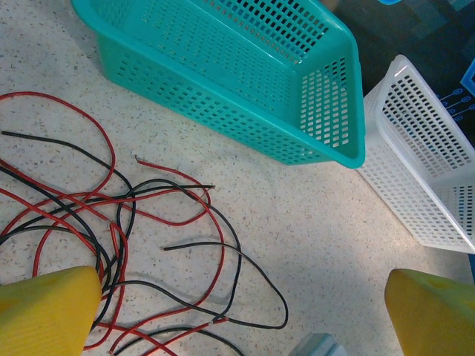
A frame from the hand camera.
**Question:** hmm, the teal basket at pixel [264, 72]... left of my hand or right?
**Answer:** Right

**Question:** Which way, up or down in its own camera frame, should the end effector shift to point directly at the teal basket?
**Answer:** Up

